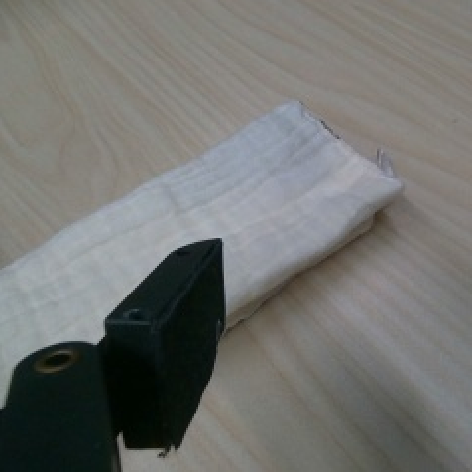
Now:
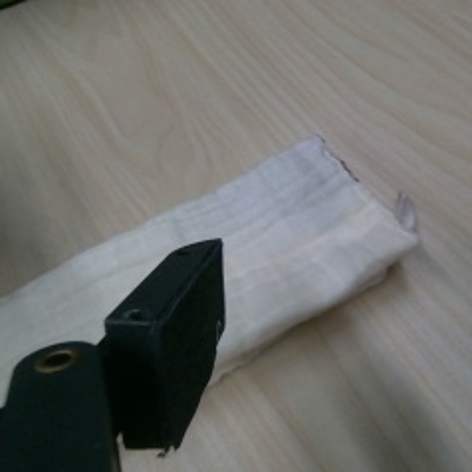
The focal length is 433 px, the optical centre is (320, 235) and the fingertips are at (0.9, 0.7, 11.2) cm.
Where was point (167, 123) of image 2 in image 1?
[68, 128]
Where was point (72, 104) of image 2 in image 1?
out of view
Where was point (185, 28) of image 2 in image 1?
[82, 30]
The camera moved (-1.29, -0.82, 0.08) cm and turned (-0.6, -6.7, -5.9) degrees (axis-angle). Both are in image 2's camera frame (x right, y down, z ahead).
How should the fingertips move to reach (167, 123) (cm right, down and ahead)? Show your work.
Same point in image 1: (68, 128)
Lens distortion: small
With the camera's turn undone = (68, 128) rotated by (0.6, 6.7, 5.9) degrees = (143, 108)
Disparity in x = 143 - 167 = -24 px
Pixels from centre = 143 - 320 = -177 px
Depth = (focal length * move right - pixels from centre * move ahead) / disparity = (433 * (-1.29) - (-177) * 0.08) / (-24) = (-558.57 - (-14.16)) / (-24) = -544.41 / (-24) = 22.7 cm
Right of the camera = (x - centre x) * depth / focal length = (167 - 320) * 22.7 / 433 = -8.0 cm
Down from the camera = (y - centre y) * depth / focal length = (123 - 235) * 22.7 / 433 = -5.9 cm
From the fingertips = (right, down, depth) - fingertips = (-8.0, -5.9, 22.7) - (0.9, 0.7, 11.2) = (-8.9, -6.6, 11.5) cm
Would closing now pinch that exact spot? no
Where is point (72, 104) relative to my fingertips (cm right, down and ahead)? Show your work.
Same point in image 1: out of view, so can't triangulate
Estimated depth ≈ 23.1 cm
Right of the camera ≈ -13.4 cm
Down from the camera ≈ -7.1 cm
From the fingertips = (right, down, depth) - fingertips = (-13.4, -7.1, 23.1) - (0.9, 0.7, 11.2) = (-14.3, -7.8, 11.9) cm
Would closing now pinch that exact spot? no
